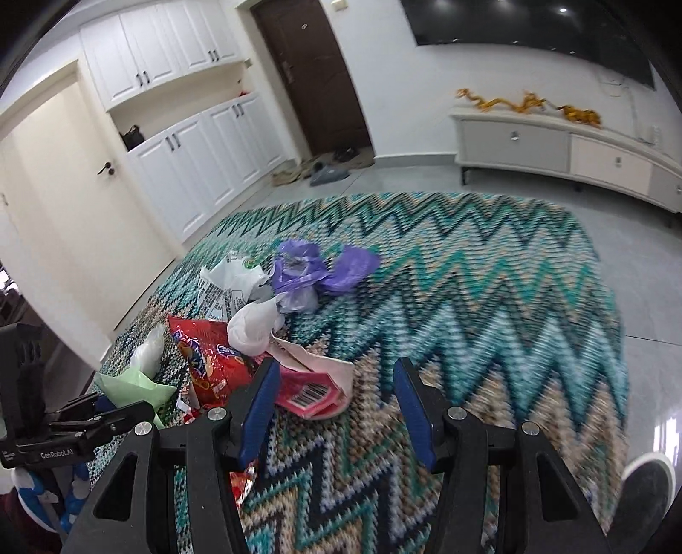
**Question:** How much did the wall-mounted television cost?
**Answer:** The photo cannot show its price.

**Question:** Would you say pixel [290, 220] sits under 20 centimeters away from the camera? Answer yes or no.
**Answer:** no

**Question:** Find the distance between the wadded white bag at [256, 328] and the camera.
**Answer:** 15.2 centimeters

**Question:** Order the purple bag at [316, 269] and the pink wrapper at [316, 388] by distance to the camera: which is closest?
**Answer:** the pink wrapper

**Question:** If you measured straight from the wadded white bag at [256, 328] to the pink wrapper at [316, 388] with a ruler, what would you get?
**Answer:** 5.0 centimeters

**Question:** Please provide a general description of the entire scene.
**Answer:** The photo shows an indoor room in which a surface with a zigzag pattern holds a pile of crumpled bags and wrappers. Black gripper fingers are visible in the foreground. In the background there are white cabinets, doors, and a low cabinet beneath a dark screen on the wall.

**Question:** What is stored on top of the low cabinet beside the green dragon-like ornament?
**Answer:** The ornament is golden, not green.

